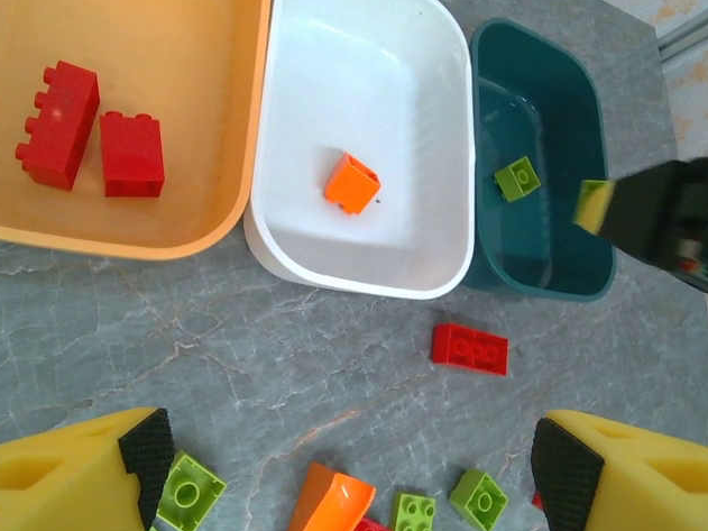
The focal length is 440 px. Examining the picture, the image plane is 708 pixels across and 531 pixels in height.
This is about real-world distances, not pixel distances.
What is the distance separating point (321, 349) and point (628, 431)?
253 mm

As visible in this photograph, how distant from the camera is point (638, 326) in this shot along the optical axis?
1.661 ft

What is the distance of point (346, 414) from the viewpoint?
12.53 inches

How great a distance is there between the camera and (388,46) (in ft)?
1.24

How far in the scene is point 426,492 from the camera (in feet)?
1.11

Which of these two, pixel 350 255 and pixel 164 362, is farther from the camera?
pixel 350 255

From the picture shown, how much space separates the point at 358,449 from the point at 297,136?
23.8cm

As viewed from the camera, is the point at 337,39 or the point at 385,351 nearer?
the point at 385,351

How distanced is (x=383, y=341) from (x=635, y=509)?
11.13 inches

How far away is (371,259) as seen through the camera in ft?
1.15

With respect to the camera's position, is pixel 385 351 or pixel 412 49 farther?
pixel 412 49

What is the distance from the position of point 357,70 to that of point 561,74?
214 mm

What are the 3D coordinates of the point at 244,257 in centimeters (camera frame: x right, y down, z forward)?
(-7.6, -0.5, 30.4)

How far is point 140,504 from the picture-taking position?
0.263 feet

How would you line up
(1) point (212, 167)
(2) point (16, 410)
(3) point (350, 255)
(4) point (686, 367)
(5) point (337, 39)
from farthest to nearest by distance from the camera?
1. (4) point (686, 367)
2. (5) point (337, 39)
3. (3) point (350, 255)
4. (1) point (212, 167)
5. (2) point (16, 410)

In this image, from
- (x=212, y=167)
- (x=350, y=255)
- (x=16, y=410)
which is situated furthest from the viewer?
(x=350, y=255)

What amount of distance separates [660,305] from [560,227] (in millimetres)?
208

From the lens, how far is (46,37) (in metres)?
0.27

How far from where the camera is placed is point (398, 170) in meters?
0.38

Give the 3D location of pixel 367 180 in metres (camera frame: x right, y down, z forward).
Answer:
(0.010, -0.063, 0.324)

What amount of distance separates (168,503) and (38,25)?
0.30 m

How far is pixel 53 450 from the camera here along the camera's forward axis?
0.07m

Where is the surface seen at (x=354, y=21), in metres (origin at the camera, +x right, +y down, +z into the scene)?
(0.000, -0.198, 0.357)
